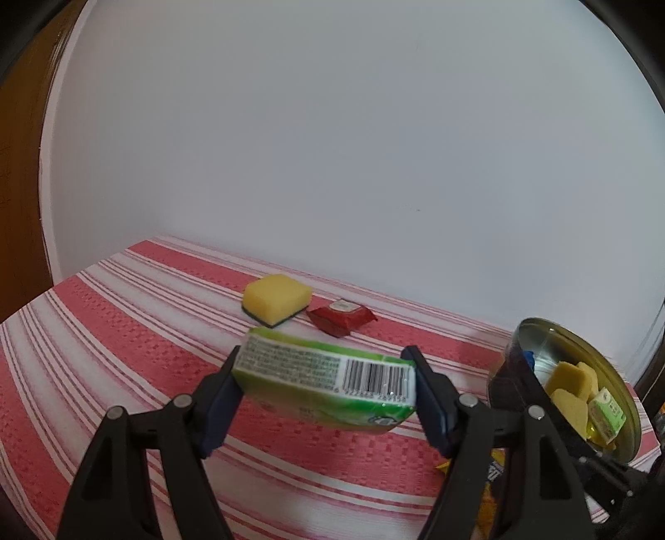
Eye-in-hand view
<question>How much distance lies between the green tissue pack located at (328, 384) and pixel (215, 435), point to point in m? Round it.</question>
<answer>0.04 metres</answer>
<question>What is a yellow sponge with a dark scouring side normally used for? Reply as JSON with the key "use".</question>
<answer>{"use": "washing dishes"}</answer>
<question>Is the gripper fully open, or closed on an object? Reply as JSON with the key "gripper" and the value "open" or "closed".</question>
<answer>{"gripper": "closed"}</answer>
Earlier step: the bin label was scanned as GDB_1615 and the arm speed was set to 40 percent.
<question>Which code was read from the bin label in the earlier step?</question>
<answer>GDB_1615</answer>
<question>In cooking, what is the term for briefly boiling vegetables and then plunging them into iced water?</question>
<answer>Blanching</answer>
<question>Could you work out the distance between the red-and-white striped tablecloth located at (125, 332) and the red packet located at (342, 317) in m? Round it.</question>
<answer>0.27 metres</answer>
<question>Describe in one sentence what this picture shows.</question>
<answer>A black two-fingered gripper holds a green packet with a barcode above a table with a striped cloth, where a sponge, a small red packet and a round metal tin of items can be seen.</answer>
